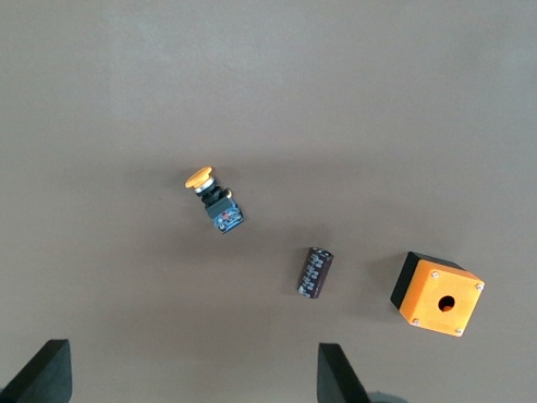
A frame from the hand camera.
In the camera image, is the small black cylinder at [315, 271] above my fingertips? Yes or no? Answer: yes
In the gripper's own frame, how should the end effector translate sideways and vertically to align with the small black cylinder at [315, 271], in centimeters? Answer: right: 12.9 cm, down: 7.6 cm
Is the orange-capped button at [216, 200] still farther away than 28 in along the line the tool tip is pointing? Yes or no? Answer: no
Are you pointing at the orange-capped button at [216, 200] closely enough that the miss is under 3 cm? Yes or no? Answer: yes
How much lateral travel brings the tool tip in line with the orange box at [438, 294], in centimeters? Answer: right: 27.6 cm
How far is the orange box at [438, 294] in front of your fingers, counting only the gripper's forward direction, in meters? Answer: 0.341 m
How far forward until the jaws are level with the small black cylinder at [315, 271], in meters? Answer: 0.372 m
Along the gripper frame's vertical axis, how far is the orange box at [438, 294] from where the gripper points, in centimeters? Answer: down: 9.8 cm
